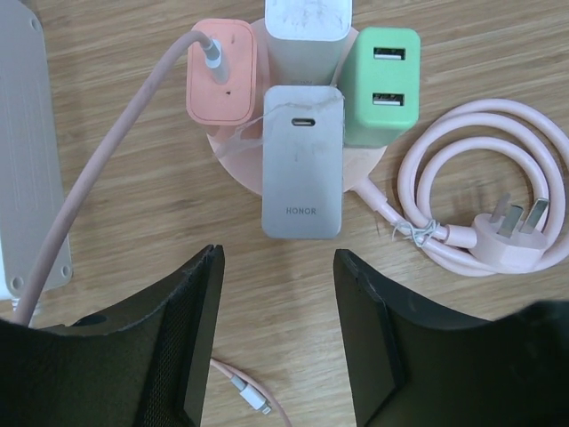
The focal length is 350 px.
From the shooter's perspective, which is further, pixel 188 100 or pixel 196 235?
pixel 196 235

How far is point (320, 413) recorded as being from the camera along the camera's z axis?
0.209 m

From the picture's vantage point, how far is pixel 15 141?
0.175 m

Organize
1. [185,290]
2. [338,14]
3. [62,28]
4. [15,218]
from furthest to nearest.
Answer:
[62,28] > [15,218] > [338,14] > [185,290]

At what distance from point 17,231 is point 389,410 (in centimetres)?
18.4

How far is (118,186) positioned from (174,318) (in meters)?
0.147

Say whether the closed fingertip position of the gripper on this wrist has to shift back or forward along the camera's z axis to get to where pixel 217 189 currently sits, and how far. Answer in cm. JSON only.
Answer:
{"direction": "forward", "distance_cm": 5.8}

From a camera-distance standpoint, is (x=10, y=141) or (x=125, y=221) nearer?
(x=10, y=141)

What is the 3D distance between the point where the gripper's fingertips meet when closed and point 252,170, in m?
0.051

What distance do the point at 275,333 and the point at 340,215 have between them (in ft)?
0.369

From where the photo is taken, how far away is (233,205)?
20.8 cm

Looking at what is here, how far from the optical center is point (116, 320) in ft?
0.247

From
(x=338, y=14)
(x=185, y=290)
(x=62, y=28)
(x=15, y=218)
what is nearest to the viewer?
(x=185, y=290)

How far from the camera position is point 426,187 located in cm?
19.8

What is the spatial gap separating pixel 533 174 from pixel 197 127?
0.199 metres

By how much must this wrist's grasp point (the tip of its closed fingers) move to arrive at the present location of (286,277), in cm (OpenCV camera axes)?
(0.4, 1.8, 5.9)

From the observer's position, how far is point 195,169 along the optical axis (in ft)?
0.681

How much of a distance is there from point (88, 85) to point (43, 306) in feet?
0.443

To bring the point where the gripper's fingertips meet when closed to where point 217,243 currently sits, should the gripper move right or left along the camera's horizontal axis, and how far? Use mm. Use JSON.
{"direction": "left", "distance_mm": 37}

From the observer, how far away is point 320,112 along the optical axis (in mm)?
123

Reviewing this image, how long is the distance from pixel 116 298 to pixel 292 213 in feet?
0.468

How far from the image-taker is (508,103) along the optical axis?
0.664 ft

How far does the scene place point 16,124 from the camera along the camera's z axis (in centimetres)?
17.7

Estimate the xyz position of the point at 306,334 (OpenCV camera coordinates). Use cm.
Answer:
(1.3, 7.1, 20.9)

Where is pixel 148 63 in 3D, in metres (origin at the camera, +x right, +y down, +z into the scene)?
(-0.081, -0.091, 0.207)

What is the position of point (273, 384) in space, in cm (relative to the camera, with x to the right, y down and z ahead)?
(-0.7, 10.2, 20.9)
